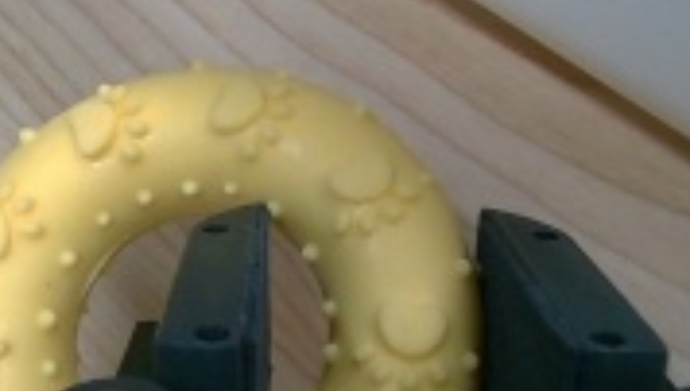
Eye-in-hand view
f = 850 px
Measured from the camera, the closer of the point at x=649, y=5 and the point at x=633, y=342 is the point at x=633, y=342.
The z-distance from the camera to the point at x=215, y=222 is 9.7 cm.
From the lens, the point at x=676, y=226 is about 14.2 cm away.
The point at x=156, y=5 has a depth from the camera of 16.2 cm.
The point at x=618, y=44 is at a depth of 13.5 cm.
